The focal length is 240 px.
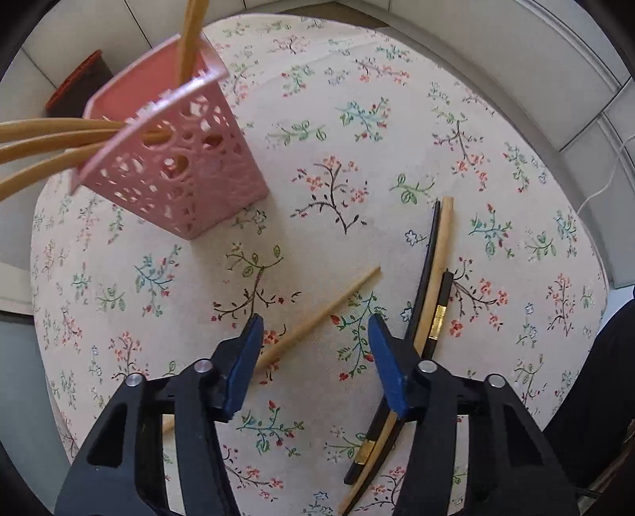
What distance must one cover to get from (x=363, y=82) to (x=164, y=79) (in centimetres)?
16.8

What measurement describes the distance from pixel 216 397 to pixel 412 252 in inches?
5.15

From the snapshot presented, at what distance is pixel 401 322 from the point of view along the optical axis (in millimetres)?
136

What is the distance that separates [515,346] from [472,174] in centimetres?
13.5

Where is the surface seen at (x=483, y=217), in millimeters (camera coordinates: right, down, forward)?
(121, -31, 147)

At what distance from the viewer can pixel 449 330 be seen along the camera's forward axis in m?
0.133

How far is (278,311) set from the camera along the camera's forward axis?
14.1 cm

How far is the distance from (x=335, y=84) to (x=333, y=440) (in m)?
0.276

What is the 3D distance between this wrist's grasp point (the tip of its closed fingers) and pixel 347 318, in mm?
19

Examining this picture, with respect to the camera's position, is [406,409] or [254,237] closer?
[406,409]

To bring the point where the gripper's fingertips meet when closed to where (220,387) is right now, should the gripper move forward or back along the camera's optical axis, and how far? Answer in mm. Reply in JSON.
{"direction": "back", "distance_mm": 61}

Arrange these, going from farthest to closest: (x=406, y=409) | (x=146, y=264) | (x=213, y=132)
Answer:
(x=146, y=264)
(x=213, y=132)
(x=406, y=409)

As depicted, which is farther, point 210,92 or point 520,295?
point 520,295

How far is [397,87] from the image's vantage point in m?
0.176

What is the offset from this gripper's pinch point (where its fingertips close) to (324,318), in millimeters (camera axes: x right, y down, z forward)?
(4, -1, 9)

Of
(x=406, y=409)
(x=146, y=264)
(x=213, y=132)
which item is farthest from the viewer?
(x=146, y=264)

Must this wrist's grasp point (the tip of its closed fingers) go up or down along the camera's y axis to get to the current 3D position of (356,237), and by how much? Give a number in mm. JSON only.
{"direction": "up", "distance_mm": 48}

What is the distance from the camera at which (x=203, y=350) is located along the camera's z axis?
0.453 ft

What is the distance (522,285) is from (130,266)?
30.2 cm

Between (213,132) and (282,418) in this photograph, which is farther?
(282,418)

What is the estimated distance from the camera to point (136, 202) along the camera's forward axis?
0.301 ft

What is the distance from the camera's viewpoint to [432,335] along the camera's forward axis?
0.128 m

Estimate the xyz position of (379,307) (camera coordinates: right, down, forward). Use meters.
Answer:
(0.036, 0.028, 0.139)

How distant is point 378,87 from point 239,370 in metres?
0.233

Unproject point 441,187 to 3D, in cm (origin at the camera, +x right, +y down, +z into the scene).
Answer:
(8.8, -5.1, 15.3)

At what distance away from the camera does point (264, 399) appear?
130mm

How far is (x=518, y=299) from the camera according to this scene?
0.133 meters
